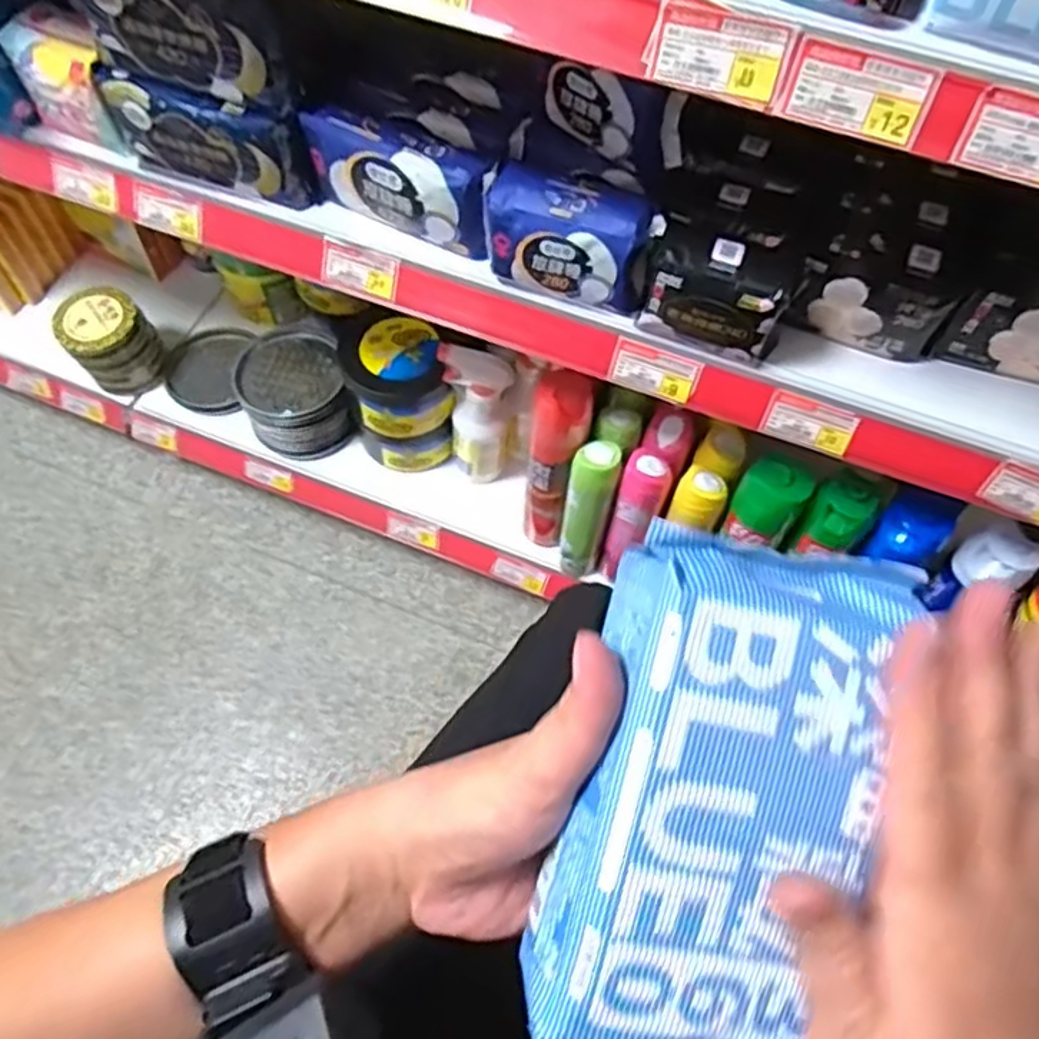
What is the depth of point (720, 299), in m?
0.60
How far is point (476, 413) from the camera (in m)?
0.94
